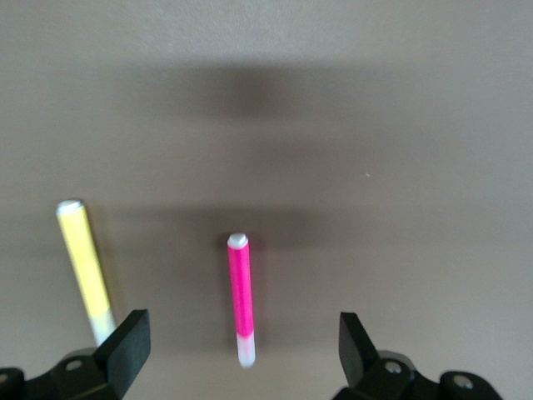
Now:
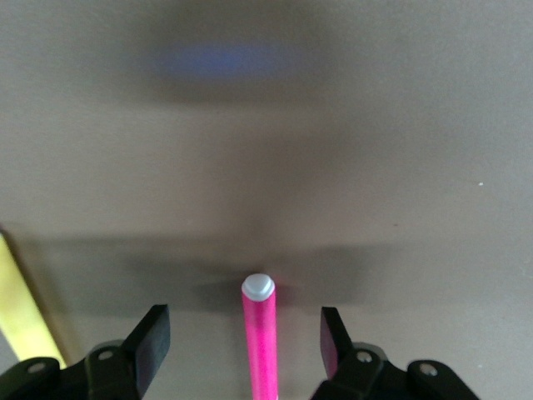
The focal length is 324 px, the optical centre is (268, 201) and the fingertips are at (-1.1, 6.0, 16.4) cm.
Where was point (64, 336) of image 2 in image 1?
[111, 282]
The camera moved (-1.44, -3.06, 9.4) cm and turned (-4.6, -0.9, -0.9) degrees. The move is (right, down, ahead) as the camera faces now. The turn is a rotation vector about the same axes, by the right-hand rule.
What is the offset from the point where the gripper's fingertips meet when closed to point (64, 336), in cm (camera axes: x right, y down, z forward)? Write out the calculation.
Match in image 1: (111, 282)
Lens distortion: small
With the camera's turn undone = (111, 282) rotated by (4.6, 0.9, 0.9) degrees = (119, 252)
Shift in y = 252 − 336 = -84 px
Pixels from centre = 252 − 201 = 51 px
Depth = (focal length × move down − pixels from centre × move ahead) ÷ shift = (324 × (-3.06) − 51 × 9.4) ÷ (-84) = (-991.44 − 479.4) ÷ (-84) = -1470.84 ÷ (-84) = 17.5 cm
Right of the camera ≈ -11.2 cm
Down from the camera ≈ 7.4 cm
Offset = (right, down, depth) − fingertips = (-11.2, 7.4, 17.5) − (-1.1, 6.0, 16.4) = (-10.1, 1.4, 1.1) cm
Would closing now pinch that exact spot? no
